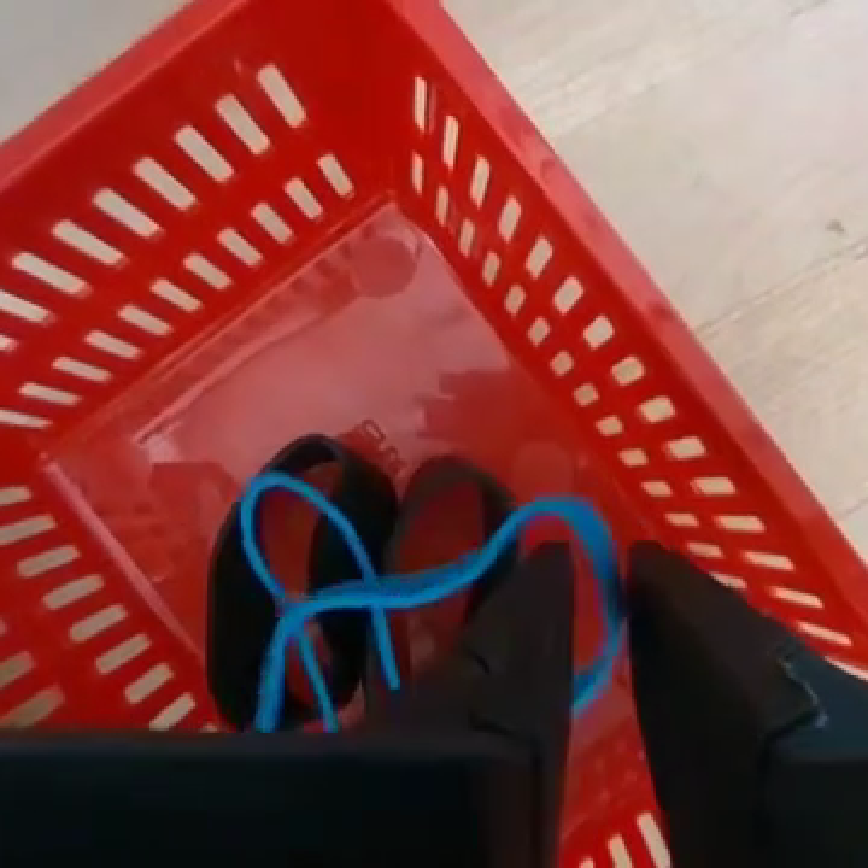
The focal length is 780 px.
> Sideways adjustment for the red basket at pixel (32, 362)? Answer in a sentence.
The side offset from the fingertips to the red basket at pixel (32, 362) works out to 9.0 cm to the left.
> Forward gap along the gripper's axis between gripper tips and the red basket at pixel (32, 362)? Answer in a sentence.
In the gripper's forward direction, the gap from the tips to the red basket at pixel (32, 362) measures 2.6 cm.
